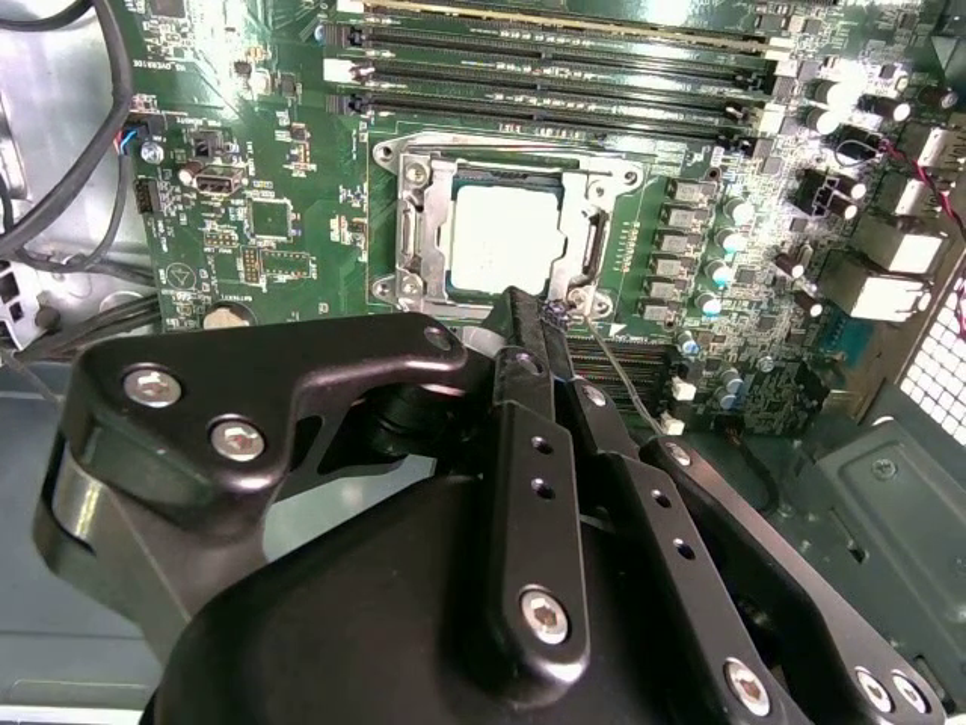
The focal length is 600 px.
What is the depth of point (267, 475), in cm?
6.8
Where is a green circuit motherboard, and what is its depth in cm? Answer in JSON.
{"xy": [350, 157], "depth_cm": 22.5}
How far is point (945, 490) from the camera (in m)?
0.203
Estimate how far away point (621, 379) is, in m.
0.274
